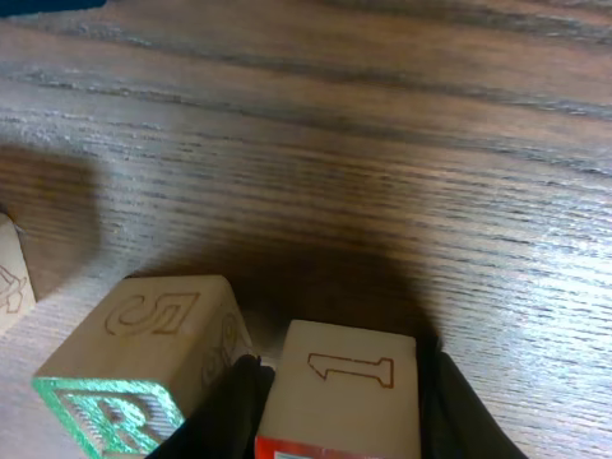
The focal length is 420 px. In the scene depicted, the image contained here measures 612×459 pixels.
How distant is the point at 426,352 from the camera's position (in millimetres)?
93

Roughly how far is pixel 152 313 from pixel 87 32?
55mm

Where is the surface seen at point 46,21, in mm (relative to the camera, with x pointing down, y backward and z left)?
(-37, -74, 46)

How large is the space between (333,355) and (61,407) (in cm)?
5.5

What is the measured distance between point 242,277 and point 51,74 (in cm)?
5.5

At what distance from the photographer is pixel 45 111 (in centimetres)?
8.4

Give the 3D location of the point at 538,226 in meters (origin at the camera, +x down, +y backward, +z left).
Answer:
(-0.001, -0.075, -0.043)

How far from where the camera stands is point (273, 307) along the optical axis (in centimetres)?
9.9

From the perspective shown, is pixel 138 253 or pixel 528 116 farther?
pixel 138 253

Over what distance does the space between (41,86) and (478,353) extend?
0.11 m

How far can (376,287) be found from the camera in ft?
0.29

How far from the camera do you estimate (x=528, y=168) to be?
70 mm

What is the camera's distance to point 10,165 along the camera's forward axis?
0.305ft

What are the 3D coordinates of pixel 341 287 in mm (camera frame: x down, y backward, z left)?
(13, -92, -8)

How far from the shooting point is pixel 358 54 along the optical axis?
0.217ft

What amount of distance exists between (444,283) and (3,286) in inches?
3.99

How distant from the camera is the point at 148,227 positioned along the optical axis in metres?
0.09

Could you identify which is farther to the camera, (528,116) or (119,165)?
(119,165)

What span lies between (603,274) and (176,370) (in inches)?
3.24

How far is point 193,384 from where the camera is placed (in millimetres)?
79
